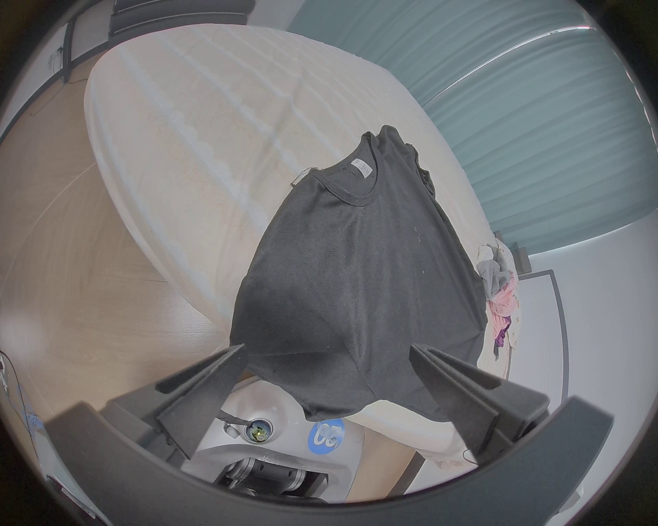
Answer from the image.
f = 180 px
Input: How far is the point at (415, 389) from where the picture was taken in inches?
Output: 7.6
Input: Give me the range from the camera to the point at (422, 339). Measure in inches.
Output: 9.1
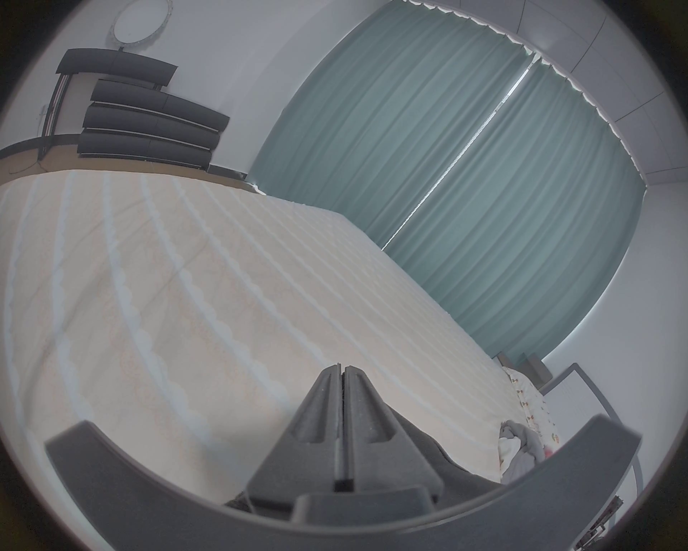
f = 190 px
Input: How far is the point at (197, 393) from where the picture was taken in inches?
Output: 4.5
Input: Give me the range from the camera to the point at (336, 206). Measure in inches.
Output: 57.5
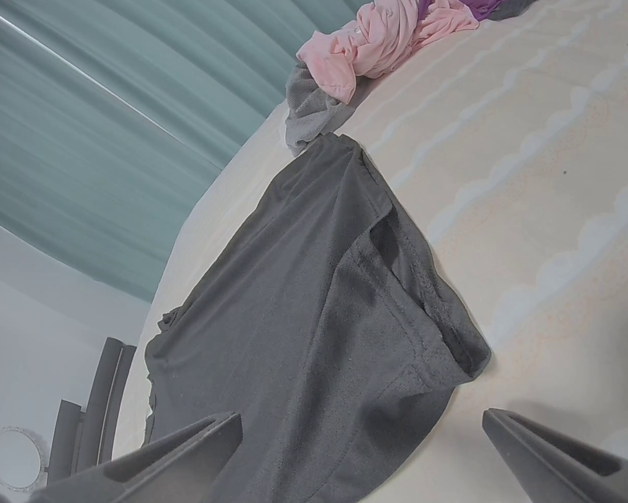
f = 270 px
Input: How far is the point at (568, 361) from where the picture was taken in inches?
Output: 2.8
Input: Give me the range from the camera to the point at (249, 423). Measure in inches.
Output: 7.7
